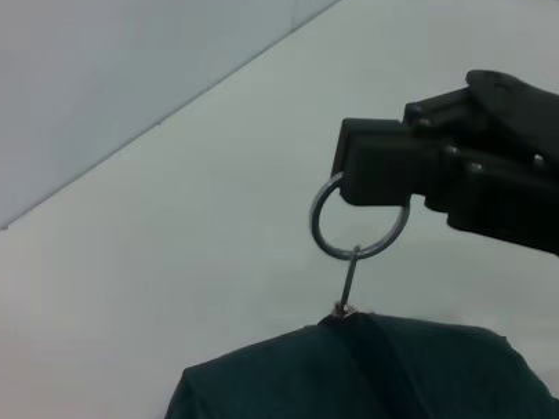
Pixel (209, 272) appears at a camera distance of 472 mm.
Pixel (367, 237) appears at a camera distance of 506 mm.
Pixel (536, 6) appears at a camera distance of 728 mm.
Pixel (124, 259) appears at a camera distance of 470 mm.
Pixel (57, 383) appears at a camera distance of 410 mm.
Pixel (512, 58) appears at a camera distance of 666 mm.
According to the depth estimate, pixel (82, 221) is 486 mm from the camera.
